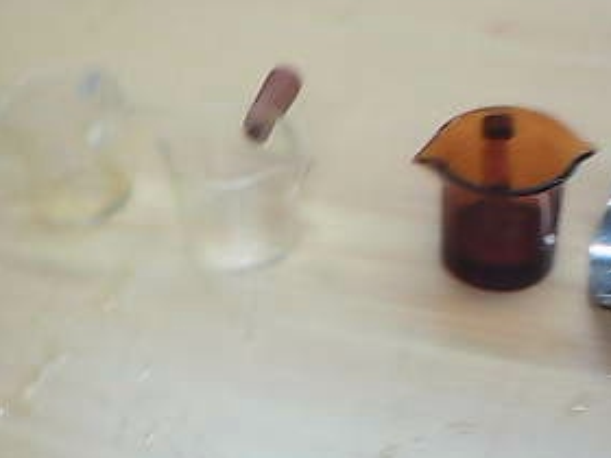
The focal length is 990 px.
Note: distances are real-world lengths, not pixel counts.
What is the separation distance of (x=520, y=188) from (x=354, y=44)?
21.3 centimetres

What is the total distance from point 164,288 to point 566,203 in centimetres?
19.2

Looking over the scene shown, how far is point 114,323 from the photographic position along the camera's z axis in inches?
17.52

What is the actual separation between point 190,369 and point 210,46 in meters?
0.25

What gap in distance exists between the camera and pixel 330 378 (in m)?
0.41

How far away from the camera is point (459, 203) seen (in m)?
0.42

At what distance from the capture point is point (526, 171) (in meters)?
0.42

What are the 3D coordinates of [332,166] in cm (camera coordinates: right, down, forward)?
(1.4, -3.2, 51.0)

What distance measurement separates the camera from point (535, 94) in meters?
0.54

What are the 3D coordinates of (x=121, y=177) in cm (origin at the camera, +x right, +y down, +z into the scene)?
(-9.8, -2.7, 51.8)

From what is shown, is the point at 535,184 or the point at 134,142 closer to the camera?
the point at 535,184

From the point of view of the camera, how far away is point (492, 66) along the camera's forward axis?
22.06 inches

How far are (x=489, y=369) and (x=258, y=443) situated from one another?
0.10 meters

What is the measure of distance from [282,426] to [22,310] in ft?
0.46

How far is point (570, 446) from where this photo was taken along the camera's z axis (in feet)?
1.26

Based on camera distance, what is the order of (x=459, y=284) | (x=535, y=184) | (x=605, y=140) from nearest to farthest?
(x=535, y=184), (x=459, y=284), (x=605, y=140)

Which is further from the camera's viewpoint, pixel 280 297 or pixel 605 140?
pixel 605 140

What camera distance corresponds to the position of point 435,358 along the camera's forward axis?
0.42 meters

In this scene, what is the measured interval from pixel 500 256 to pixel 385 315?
55mm

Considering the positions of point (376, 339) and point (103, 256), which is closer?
point (376, 339)

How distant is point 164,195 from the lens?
0.51 m

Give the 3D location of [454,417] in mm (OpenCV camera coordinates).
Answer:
(58, 73, 397)

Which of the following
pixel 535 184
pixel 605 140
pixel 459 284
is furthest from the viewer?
pixel 605 140
